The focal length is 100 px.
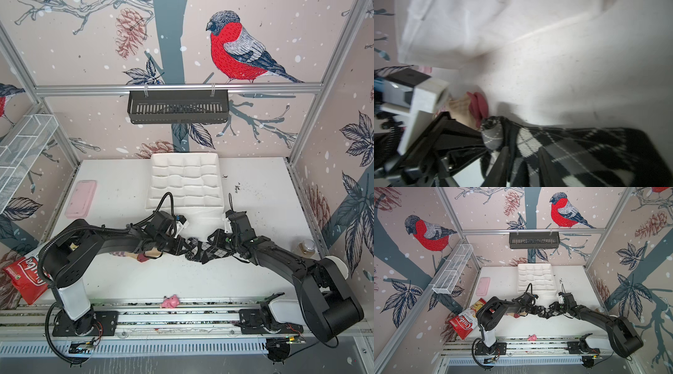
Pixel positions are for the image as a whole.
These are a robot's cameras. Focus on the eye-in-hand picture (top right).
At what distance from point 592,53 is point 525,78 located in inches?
3.04

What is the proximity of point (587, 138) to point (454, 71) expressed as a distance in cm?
34.6

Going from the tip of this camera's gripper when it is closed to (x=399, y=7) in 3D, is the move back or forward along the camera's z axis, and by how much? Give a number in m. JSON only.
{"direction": "back", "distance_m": 0.019}

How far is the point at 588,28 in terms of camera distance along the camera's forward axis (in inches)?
3.79

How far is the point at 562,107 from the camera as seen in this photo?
0.378 feet

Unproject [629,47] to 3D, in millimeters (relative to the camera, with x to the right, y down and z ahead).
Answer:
(83, -33, 81)

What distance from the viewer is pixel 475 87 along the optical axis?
227 mm

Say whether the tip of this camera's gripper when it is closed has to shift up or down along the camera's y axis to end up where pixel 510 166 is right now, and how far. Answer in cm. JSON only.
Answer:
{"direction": "down", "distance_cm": 4.6}

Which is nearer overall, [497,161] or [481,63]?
[497,161]

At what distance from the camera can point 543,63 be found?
12.4cm

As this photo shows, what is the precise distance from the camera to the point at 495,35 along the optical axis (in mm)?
121

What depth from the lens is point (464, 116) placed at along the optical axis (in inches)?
9.65

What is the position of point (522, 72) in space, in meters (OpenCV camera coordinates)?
(-0.001, -0.025, 0.143)

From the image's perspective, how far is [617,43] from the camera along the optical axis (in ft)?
0.28

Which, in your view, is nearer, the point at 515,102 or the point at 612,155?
the point at 612,155

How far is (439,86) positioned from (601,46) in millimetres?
169

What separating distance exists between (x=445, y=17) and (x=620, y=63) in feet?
0.49

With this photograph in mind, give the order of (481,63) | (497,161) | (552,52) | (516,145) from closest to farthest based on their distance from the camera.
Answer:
(497,161), (552,52), (516,145), (481,63)

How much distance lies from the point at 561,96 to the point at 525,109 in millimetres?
51

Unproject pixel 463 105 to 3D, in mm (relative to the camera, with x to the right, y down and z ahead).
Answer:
(-140, 30, 243)

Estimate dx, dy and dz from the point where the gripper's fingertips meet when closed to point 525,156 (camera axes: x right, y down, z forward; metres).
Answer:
(0.005, 0.028, 0.041)

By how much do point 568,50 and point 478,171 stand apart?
11.12 inches

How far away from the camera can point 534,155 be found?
0.13m

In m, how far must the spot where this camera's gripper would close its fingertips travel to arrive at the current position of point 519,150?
0.05

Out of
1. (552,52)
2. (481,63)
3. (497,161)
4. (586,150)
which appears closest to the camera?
(497,161)

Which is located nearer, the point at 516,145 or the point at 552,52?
the point at 552,52

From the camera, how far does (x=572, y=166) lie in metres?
0.10
